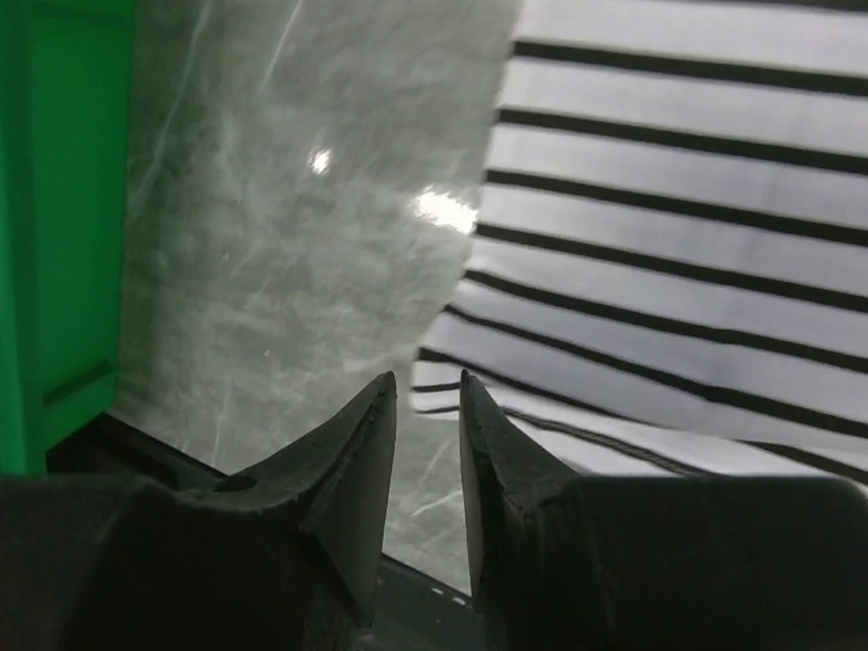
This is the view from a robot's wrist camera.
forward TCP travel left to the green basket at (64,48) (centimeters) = 9.1
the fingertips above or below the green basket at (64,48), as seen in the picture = below
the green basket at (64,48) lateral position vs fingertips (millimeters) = left: 116
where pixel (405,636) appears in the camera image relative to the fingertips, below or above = below
